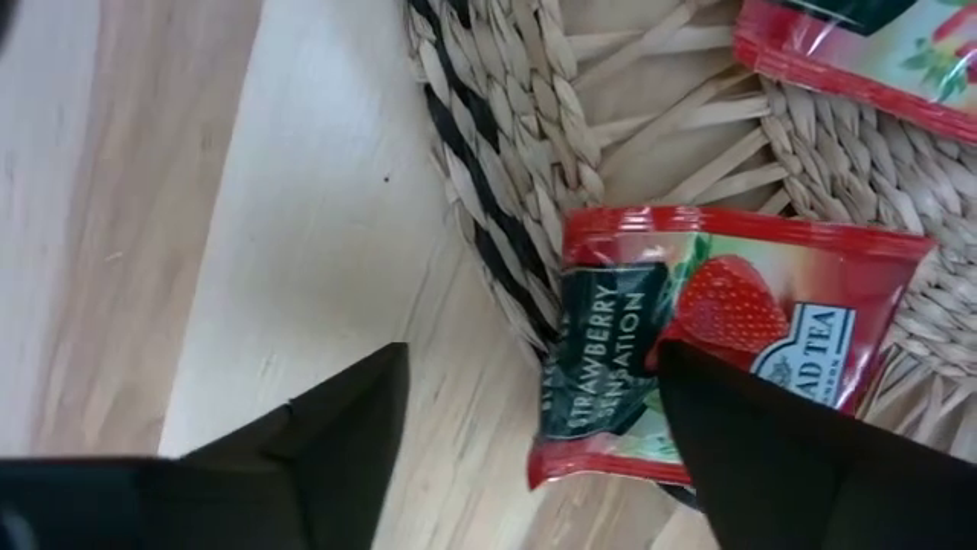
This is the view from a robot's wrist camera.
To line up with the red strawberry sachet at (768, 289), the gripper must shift right.
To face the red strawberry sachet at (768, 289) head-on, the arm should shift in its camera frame up.
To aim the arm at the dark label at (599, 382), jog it 1.3 cm right and 0.2 cm down.
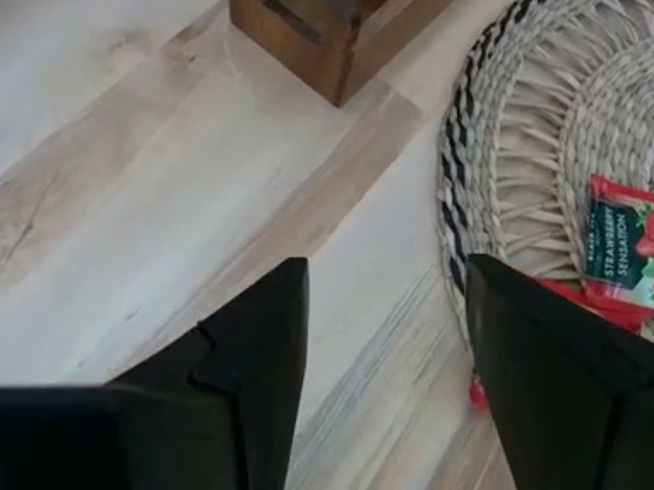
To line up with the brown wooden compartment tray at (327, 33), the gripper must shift left.
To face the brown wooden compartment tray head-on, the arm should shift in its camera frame up.
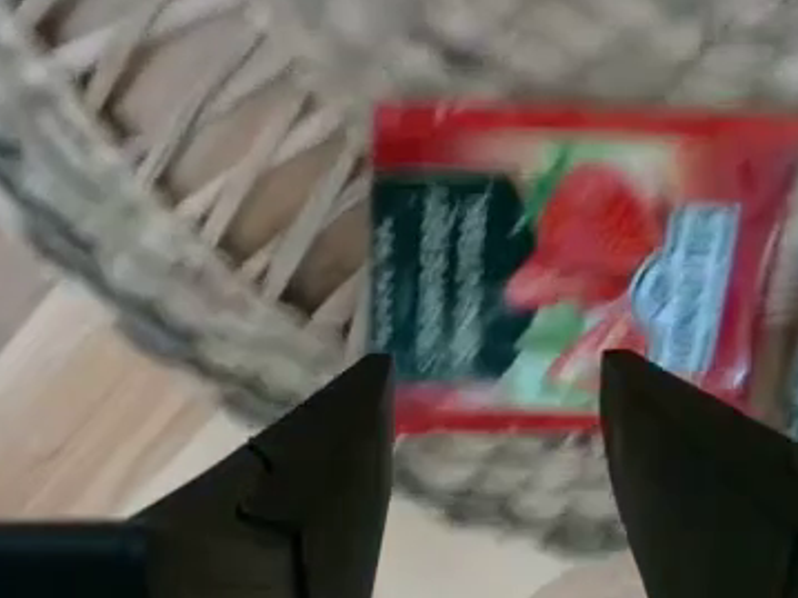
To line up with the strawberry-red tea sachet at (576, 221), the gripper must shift right.
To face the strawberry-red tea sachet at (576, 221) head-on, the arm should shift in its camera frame up.
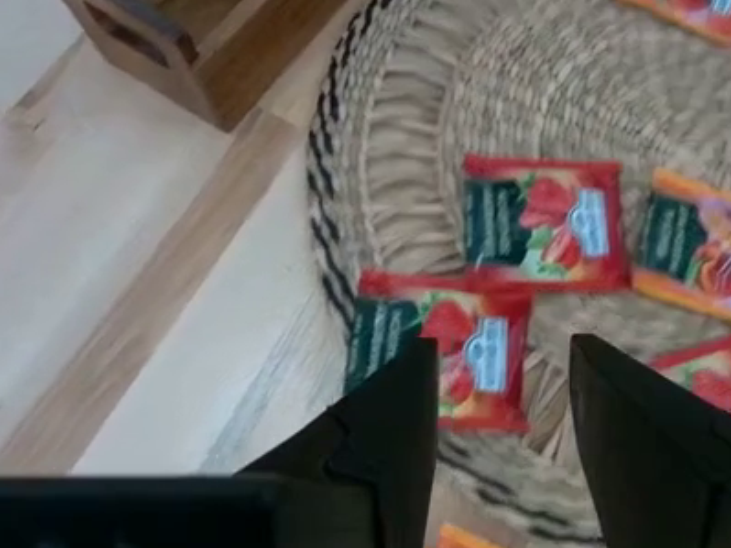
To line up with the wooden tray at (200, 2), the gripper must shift left.
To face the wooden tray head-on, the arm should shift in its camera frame up.
